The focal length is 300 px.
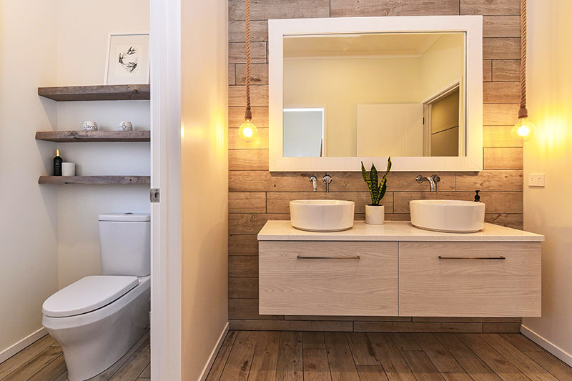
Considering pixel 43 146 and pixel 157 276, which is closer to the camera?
pixel 157 276

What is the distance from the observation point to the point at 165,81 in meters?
1.23

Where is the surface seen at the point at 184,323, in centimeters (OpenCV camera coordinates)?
(-44, 58, 129)

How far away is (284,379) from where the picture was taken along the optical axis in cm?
151

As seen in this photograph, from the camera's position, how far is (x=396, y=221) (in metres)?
1.99

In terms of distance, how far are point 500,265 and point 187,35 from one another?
182 cm

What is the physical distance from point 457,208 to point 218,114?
4.73 ft

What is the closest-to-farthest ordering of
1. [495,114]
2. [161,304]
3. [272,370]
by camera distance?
1. [161,304]
2. [272,370]
3. [495,114]

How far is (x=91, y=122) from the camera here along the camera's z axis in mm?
2002

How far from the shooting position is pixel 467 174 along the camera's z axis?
197 centimetres

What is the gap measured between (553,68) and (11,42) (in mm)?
3159

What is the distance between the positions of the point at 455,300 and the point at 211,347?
1.30m

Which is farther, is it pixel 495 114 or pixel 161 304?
pixel 495 114

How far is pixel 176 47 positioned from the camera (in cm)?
125

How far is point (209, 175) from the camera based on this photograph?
1642mm

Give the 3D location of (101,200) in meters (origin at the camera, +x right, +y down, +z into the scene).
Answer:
(-1.31, 0.07, 2.12)

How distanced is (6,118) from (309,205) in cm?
182

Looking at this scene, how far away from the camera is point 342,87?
78.6 inches

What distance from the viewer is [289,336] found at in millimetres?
1965

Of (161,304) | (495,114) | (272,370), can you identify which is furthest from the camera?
(495,114)

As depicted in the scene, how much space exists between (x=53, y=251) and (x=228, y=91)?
1645 millimetres

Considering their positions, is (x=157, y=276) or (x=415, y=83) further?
(x=415, y=83)

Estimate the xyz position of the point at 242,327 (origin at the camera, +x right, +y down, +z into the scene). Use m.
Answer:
(-0.30, 0.94, 2.04)
